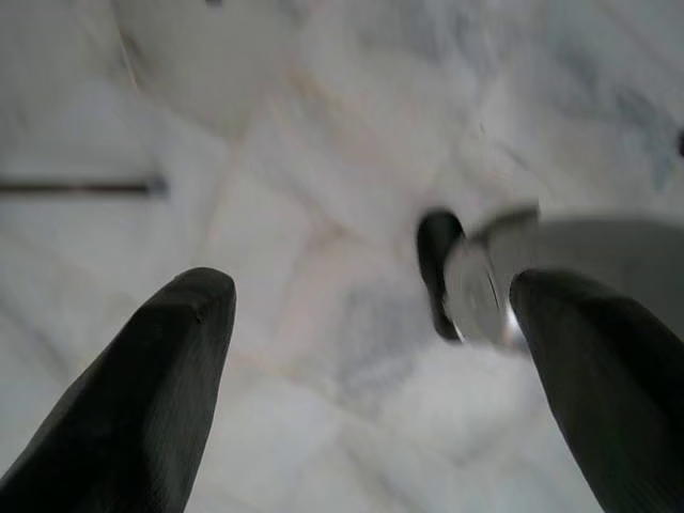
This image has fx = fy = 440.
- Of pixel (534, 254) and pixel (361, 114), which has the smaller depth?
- pixel (534, 254)
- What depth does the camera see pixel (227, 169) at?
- around 635 millimetres
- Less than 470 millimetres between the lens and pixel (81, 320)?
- no
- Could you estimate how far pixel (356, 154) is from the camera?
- around 621 millimetres
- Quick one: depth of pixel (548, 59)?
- around 586 millimetres
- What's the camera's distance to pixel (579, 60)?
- around 584 millimetres
